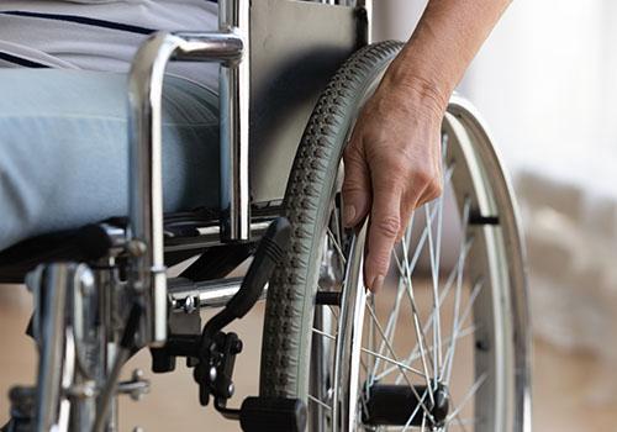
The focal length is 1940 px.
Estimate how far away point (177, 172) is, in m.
1.55
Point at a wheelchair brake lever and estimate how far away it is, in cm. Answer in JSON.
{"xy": [236, 309], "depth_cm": 144.8}
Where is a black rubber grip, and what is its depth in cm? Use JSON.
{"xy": [262, 267], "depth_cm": 146.0}
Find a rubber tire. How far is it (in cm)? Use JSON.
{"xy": [311, 224], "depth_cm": 155.5}
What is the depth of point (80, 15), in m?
1.63
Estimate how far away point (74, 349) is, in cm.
129.2
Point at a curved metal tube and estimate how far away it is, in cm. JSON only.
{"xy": [151, 157], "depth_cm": 135.4}
